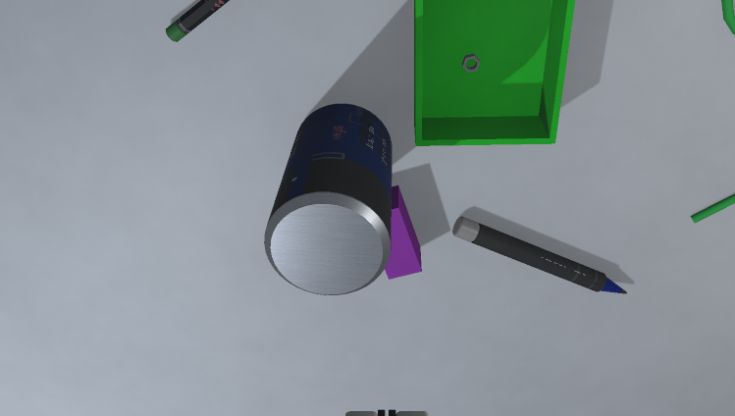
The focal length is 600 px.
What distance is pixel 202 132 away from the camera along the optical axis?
1.355ft

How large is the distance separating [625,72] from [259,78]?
9.21 inches

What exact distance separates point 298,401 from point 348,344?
3.46 inches

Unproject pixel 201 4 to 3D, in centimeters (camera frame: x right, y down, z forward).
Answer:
(-9.8, -12.0, 35.9)

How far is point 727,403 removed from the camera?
53.6 centimetres

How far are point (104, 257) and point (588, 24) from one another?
38.8 cm

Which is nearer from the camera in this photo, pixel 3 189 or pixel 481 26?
pixel 481 26

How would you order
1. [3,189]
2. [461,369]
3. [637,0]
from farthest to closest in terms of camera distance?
[461,369] → [3,189] → [637,0]

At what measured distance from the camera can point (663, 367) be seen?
1.689ft

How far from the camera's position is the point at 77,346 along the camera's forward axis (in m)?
0.528

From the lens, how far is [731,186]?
41.8 centimetres

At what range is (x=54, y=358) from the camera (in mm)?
537

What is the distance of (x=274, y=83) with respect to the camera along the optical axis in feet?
1.286

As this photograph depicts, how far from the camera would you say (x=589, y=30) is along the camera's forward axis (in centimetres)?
36.5

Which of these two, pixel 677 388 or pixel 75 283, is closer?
pixel 75 283

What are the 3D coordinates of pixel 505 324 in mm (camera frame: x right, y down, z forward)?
(115, 96, 495)

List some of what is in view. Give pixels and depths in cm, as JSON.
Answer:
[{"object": "pencil", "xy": [209, 5], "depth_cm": 35.8}, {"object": "nut", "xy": [471, 68], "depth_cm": 37.5}, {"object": "can", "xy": [334, 203], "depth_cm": 29.5}, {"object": "tray", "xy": [506, 50], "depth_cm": 37.1}, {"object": "block", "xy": [402, 240], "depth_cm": 41.7}, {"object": "marker", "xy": [533, 256], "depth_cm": 43.9}]
